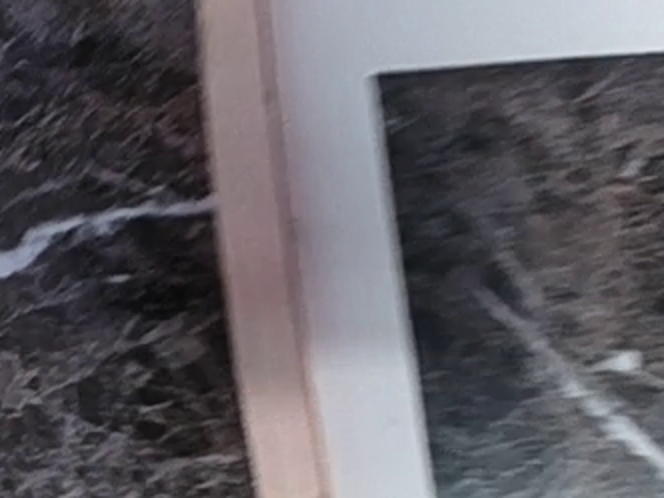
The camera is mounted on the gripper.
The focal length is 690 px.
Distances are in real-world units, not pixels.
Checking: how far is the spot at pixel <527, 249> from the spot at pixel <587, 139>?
Just about 3.5 centimetres.
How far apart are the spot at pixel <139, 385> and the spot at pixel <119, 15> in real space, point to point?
~10.0 centimetres
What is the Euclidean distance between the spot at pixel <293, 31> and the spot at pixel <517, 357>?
10.6 centimetres or so.
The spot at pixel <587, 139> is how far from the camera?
Maybe 17.8 centimetres.
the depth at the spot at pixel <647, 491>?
Roughly 17.5 centimetres.
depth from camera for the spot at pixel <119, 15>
Approximately 17.8 centimetres.
